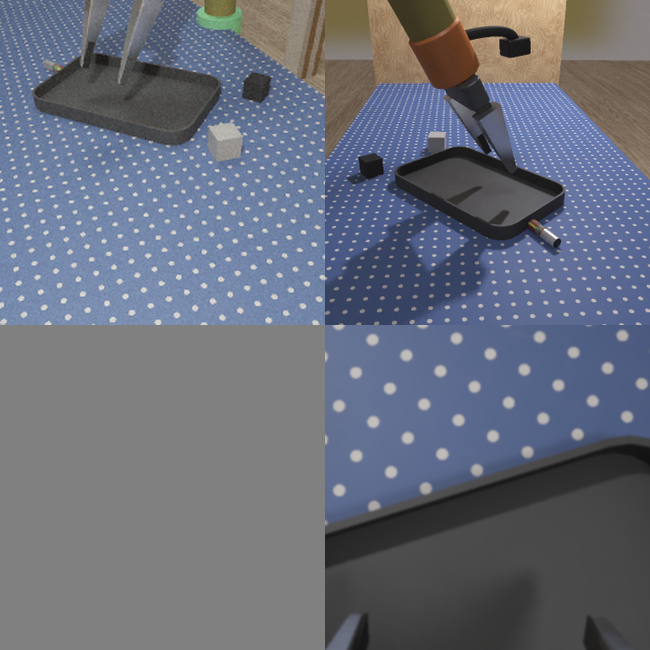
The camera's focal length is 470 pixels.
the tray at <449, 641> camera distance (cm) = 19.3
Euclidean the tray at <449, 641>–point <496, 397> (cm) = 10.9
depth of point <335, 541> (cm) = 19.5
camera depth of point <347, 421> (cm) = 20.6
viewer distance to point <354, 411> (cm) = 20.6
range to point <649, 413> (cm) = 21.7
estimated depth of point <496, 397> (cm) = 21.2
